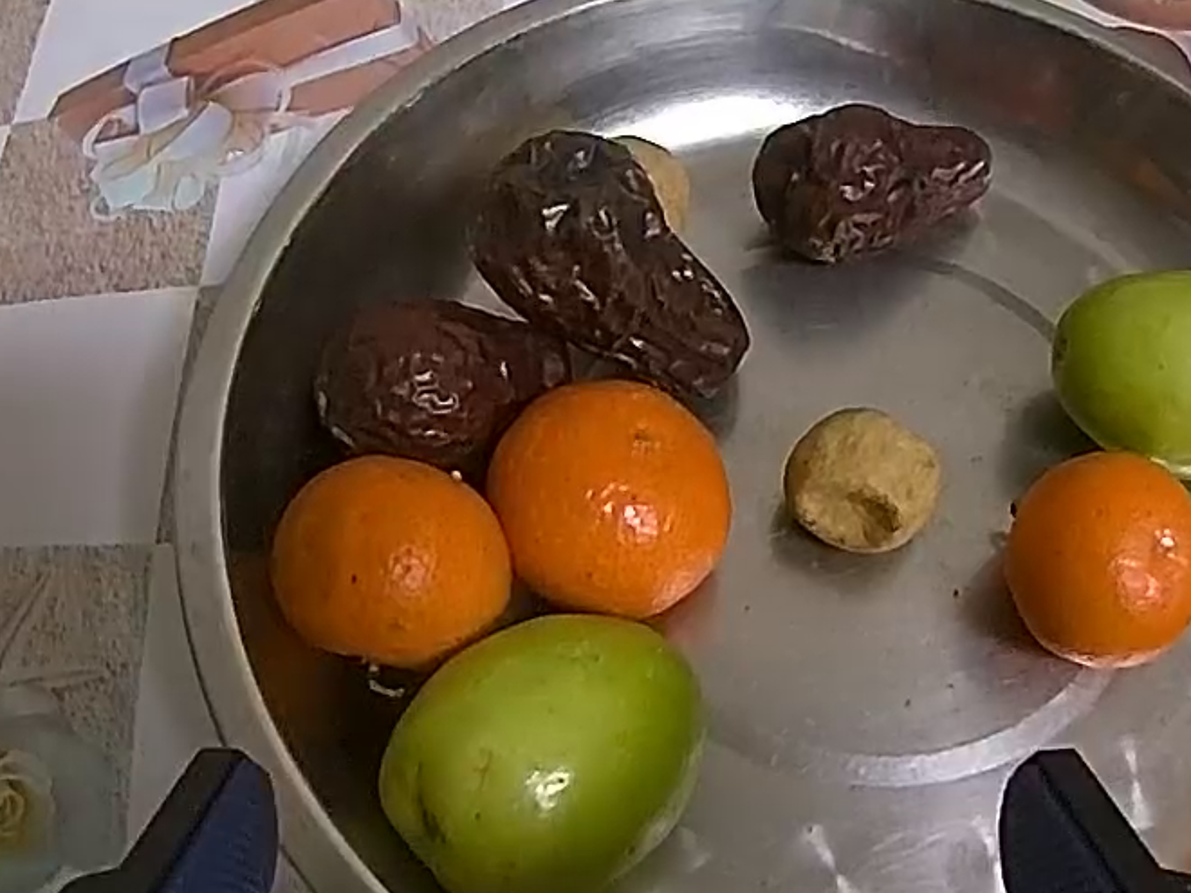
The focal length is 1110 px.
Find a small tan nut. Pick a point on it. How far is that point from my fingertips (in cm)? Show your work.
Where the fingertips would meet: pixel (639, 776), depth ≈ 12.9 cm
Small tan nut: pixel (861, 473), depth ≈ 18.0 cm
Ahead = object depth − fingertip depth = 18.0 − 12.9 = 5.1 cm
Right of the fingertips ≈ 3.7 cm
Down from the fingertips ≈ -3.6 cm
Distance = √(ahead² + right² + down²) = √(5.1² + 3.7² + (-3.6)²) = 7.3 cm
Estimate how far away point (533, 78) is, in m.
0.220
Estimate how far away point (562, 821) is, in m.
0.139
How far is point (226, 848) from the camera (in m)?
0.096
